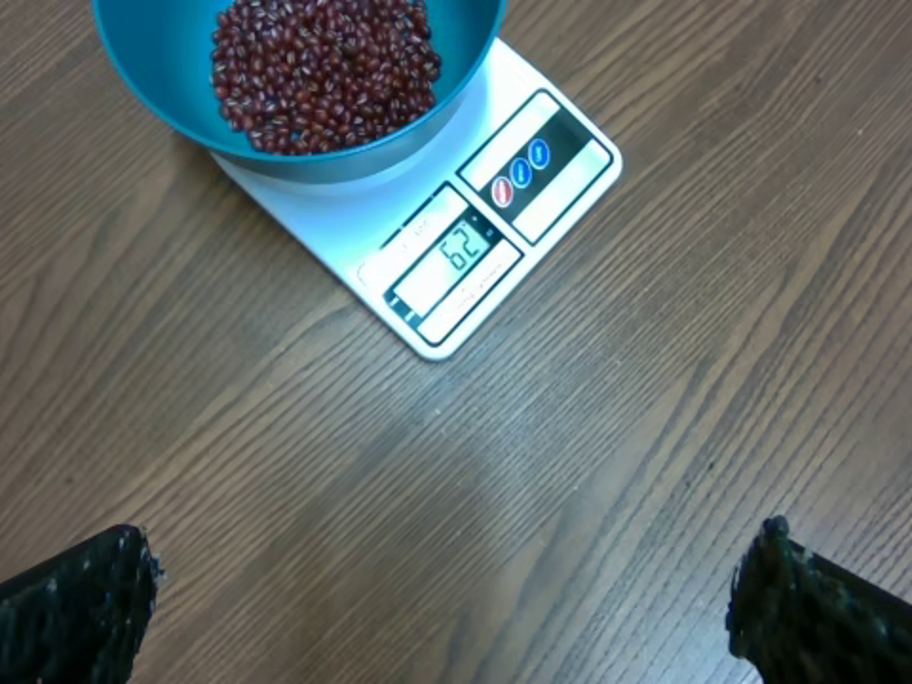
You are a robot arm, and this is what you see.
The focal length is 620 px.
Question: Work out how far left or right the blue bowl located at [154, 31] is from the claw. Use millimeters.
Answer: For the blue bowl located at [154, 31]: 133 mm left.

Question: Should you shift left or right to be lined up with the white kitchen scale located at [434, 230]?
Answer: Left, that's it.

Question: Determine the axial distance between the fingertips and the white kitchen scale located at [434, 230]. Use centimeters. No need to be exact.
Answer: 24 cm more.

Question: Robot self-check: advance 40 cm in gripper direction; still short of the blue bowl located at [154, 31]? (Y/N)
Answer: N

